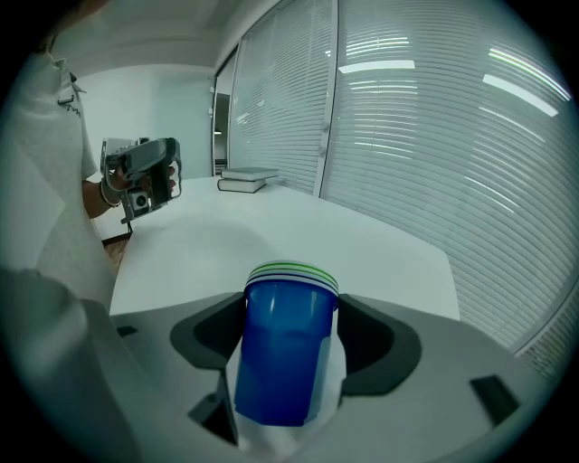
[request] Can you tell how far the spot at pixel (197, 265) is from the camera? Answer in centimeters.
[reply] Maybe 18.1cm.
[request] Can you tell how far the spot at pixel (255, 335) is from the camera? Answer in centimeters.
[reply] Maybe 6.4cm.
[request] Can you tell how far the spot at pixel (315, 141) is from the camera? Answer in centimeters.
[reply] Maybe 53.6cm.
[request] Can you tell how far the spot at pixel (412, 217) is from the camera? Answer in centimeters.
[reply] Maybe 35.4cm.
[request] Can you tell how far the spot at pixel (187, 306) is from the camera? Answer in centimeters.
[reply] Maybe 5.6cm.
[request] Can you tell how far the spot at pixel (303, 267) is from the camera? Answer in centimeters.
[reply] Maybe 8.2cm.
